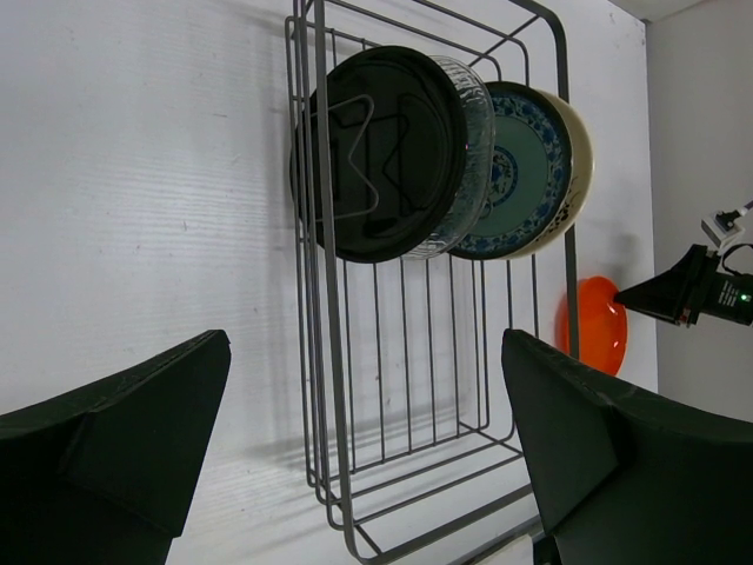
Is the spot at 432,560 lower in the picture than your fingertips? yes
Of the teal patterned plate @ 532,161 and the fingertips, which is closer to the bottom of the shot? the fingertips
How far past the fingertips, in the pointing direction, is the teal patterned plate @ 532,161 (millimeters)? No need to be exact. about 239 millimeters
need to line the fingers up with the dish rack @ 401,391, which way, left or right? right
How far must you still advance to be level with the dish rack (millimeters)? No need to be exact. about 119 millimeters
